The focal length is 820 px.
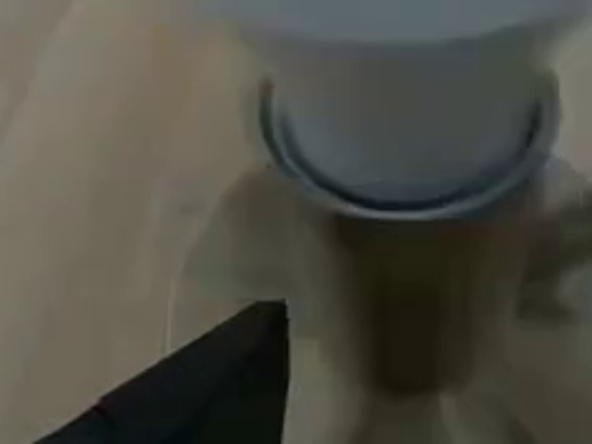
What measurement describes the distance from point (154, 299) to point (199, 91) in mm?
62

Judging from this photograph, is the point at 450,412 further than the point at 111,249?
No

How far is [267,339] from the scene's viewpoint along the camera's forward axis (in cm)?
9.5

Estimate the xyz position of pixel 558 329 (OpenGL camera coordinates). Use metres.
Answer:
(0.057, -0.023, -0.170)

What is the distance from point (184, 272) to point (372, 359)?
0.053 m

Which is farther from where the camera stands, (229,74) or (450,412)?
(229,74)

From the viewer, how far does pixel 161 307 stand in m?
0.187

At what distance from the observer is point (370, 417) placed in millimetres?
165

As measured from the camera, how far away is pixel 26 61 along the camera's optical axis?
0.767ft

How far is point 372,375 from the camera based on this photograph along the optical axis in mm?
165

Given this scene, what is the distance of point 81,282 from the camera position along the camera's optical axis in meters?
0.193

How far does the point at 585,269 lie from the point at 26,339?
124 mm

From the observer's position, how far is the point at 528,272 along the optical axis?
178mm

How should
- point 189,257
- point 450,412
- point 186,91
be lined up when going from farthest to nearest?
point 186,91 > point 189,257 > point 450,412

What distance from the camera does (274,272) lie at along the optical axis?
187 millimetres

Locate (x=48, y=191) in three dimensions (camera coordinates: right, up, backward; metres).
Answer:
(-0.059, 0.008, -0.208)

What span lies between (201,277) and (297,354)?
3.1 centimetres

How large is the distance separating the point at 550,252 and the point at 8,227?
0.420 ft

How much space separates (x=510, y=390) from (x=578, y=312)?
24 mm

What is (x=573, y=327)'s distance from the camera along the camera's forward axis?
170 mm

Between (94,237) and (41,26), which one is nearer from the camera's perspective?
(94,237)

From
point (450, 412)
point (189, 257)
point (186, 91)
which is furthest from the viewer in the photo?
point (186, 91)

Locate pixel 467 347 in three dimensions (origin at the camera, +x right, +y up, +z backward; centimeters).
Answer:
(3.4, -2.5, -15.9)
